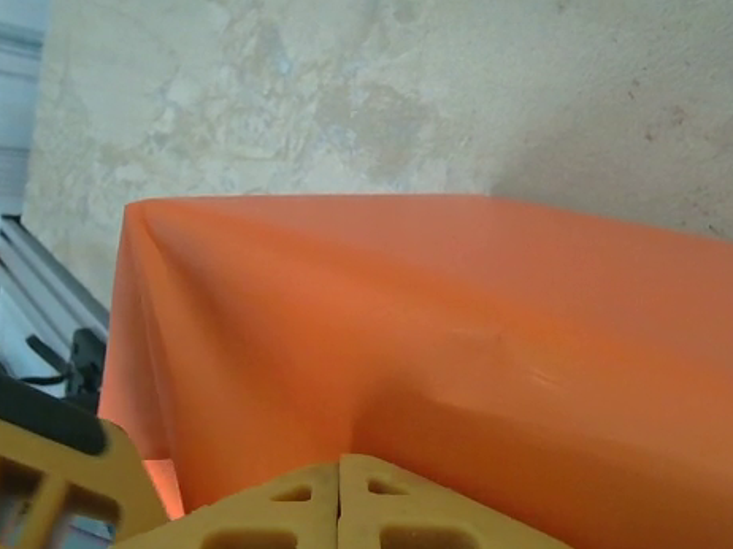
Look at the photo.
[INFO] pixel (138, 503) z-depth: 9.5 cm
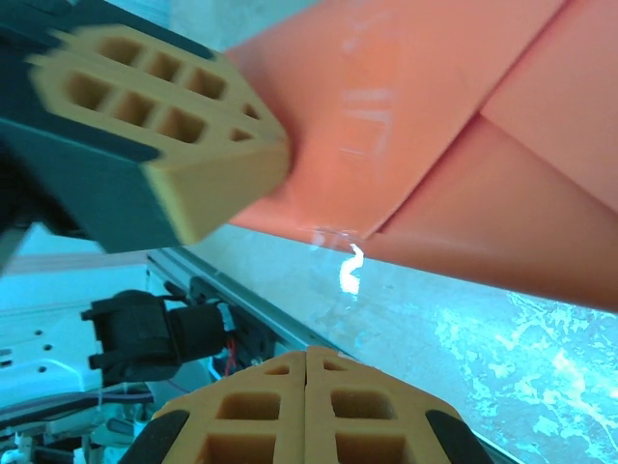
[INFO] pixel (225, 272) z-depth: 47.2 cm
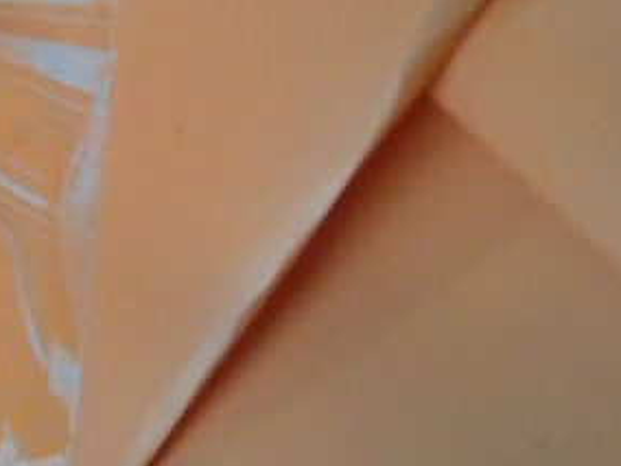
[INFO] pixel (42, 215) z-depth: 6.0 cm
